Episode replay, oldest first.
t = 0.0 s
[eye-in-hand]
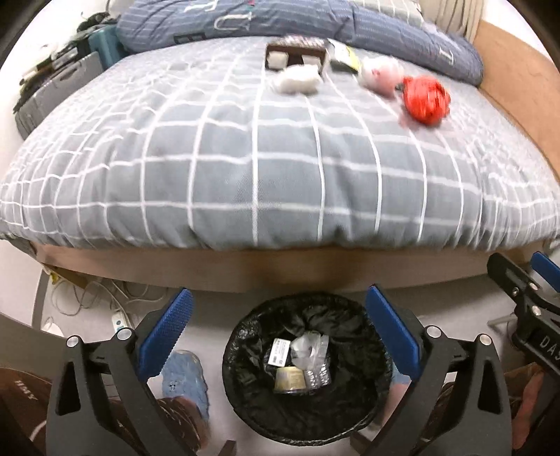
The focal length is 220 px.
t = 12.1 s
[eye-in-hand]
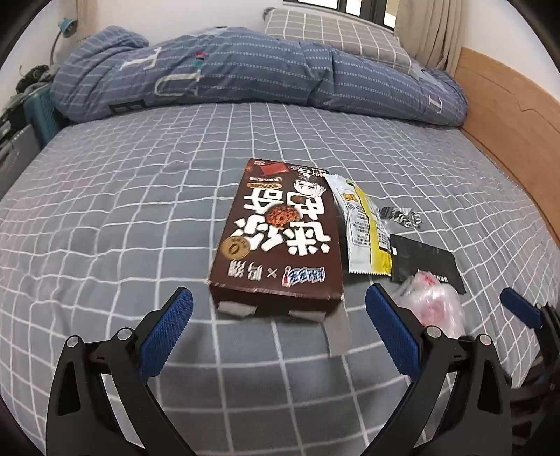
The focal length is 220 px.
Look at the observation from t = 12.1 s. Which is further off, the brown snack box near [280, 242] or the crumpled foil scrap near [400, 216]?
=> the crumpled foil scrap
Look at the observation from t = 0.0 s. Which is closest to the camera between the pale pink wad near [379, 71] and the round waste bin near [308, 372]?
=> the pale pink wad
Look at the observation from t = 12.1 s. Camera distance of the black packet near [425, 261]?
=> approx. 0.204 m
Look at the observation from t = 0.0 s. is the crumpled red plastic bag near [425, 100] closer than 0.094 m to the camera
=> no
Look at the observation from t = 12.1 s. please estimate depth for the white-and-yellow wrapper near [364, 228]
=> approx. 0.190 m
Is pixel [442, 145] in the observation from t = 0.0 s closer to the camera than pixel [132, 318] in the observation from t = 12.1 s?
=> no
